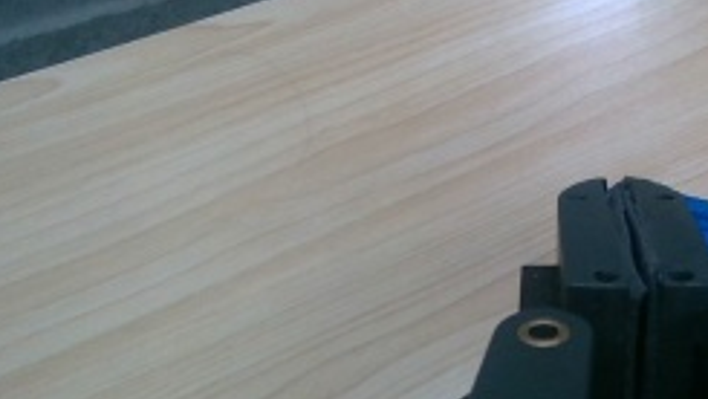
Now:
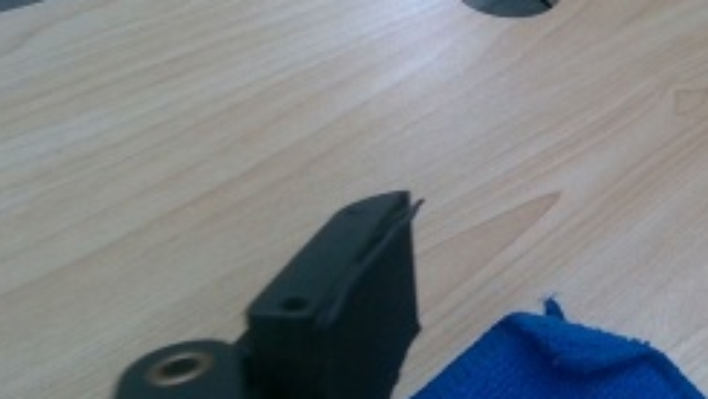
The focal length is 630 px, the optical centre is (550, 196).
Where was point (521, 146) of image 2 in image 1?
out of view
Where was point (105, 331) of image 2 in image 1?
out of view
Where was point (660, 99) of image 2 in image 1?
out of view
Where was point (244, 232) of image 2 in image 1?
out of view
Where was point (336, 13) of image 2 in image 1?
out of view
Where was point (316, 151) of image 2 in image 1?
out of view
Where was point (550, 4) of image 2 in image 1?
out of view
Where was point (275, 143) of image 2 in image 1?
out of view
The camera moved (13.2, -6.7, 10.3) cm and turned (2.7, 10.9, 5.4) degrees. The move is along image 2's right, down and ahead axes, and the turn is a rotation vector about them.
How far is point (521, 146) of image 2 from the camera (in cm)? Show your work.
Same point in image 1: out of view, so can't triangulate
Estimated depth ≈ 22.1 cm
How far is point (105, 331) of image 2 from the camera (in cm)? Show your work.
Same point in image 1: out of view, so can't triangulate
Estimated depth ≈ 16.2 cm
